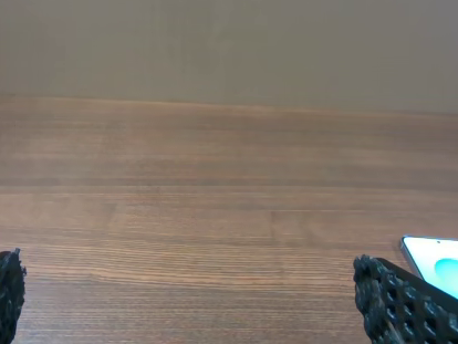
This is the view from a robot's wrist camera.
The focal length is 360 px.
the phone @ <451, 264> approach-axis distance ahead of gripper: 17 centimeters
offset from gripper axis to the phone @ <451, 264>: right by 23 centimeters, down by 17 centimeters
